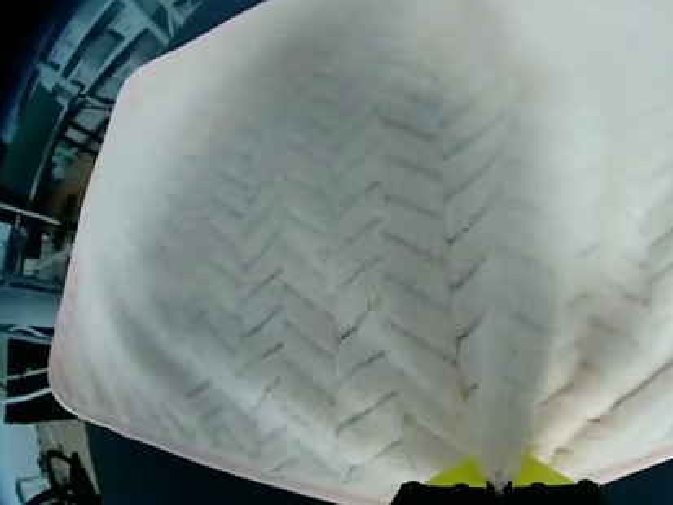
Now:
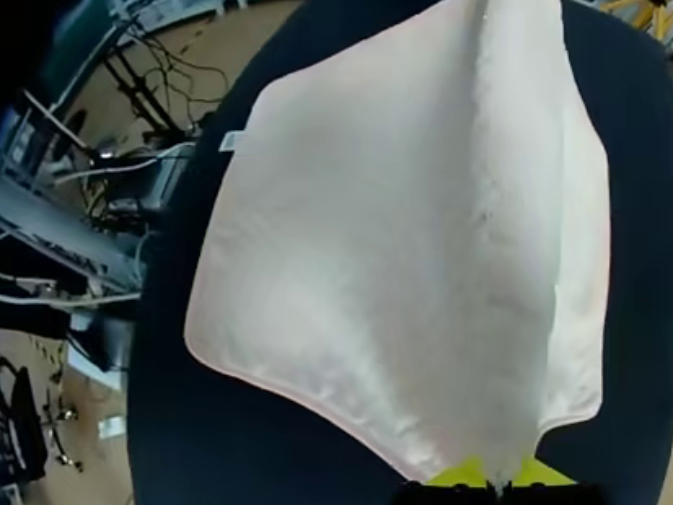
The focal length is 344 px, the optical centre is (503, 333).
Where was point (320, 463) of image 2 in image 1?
out of view
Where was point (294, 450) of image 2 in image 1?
out of view
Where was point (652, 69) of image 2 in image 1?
out of view
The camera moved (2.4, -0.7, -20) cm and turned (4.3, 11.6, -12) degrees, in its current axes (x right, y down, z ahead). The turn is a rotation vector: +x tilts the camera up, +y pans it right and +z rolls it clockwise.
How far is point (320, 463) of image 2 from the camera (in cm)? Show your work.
Match in image 1: out of view, so can't triangulate
Estimated depth: about 28.7 cm
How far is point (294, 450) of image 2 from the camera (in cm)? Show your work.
Match in image 1: out of view, so can't triangulate
Estimated depth: about 28.2 cm
